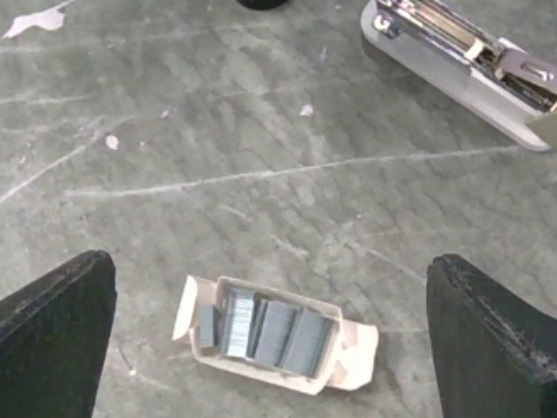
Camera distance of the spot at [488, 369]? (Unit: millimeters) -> I'd say 102 millimeters.
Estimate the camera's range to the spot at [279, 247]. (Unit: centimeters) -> 32.7 centimeters, roughly.
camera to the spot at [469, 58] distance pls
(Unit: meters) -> Roughly 0.303 meters from the viewpoint.
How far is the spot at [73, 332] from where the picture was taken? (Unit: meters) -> Depth: 0.128 meters.
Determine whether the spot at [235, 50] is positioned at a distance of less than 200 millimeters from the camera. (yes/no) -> No.
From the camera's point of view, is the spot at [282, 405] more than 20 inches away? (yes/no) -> No.
